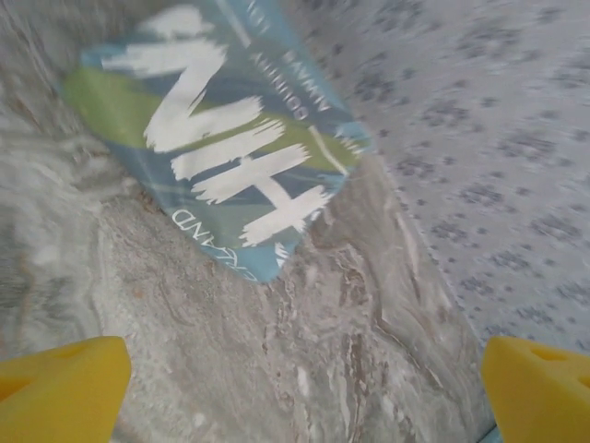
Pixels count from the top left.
The spot at 163,315: more than 6 inches from the lens or not? (Y/N)
Y
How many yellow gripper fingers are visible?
There are two yellow gripper fingers visible.
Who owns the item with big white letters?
The photo can't tell who owns it.
Is it the case that the spot at 175,409 is closer to the camera than the spot at 525,366? (Y/N)
N
Let me know whether the spot at pixel 207,138 is farther from the camera than 30 inches. (Y/N)
N
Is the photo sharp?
No, it's somewhat blurry.
What's the camera depth reading for the spot at 36,269? A rough figure will do.
approximately 9 inches
